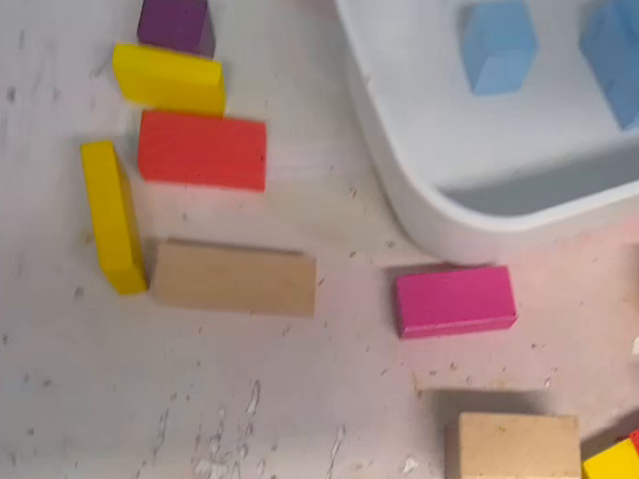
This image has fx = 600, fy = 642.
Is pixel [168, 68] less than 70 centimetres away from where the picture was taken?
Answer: yep
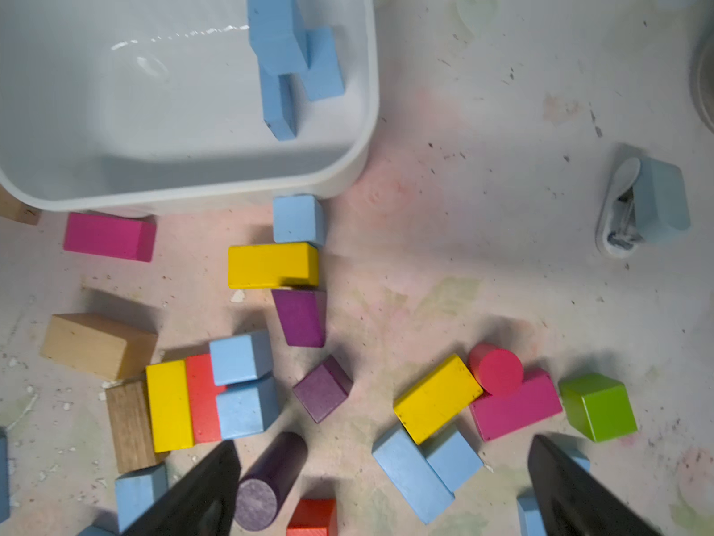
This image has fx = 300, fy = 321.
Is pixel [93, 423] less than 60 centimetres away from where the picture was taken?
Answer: yep
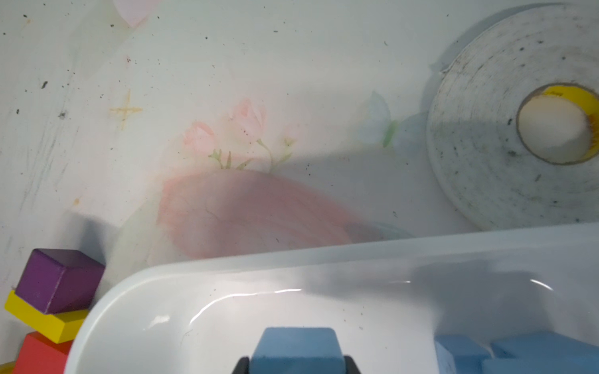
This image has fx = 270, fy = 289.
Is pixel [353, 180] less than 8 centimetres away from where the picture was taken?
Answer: nope
